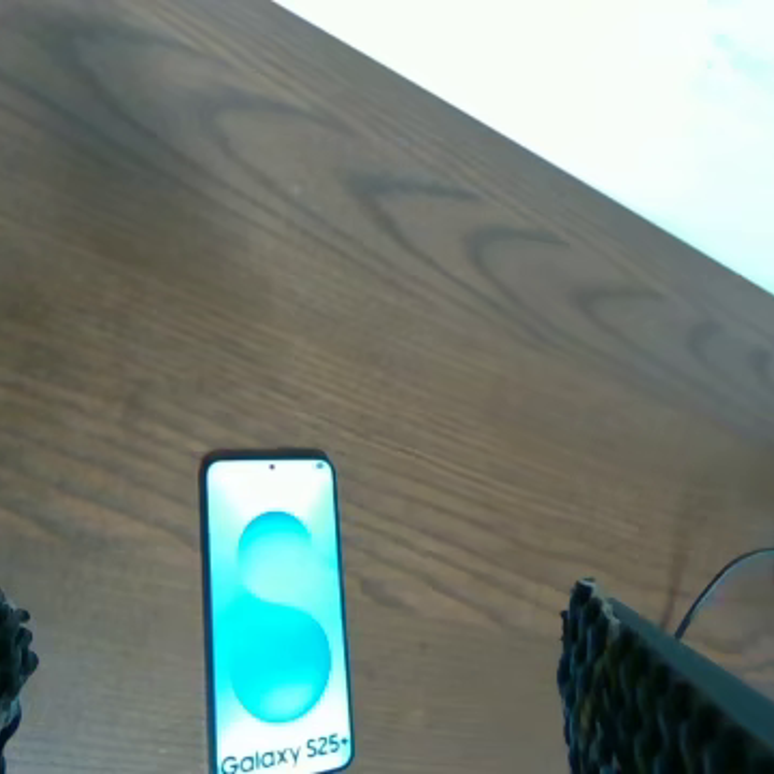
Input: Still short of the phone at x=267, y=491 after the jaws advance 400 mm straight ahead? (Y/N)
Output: N.
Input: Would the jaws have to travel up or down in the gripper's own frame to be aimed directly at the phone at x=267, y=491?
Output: Down.
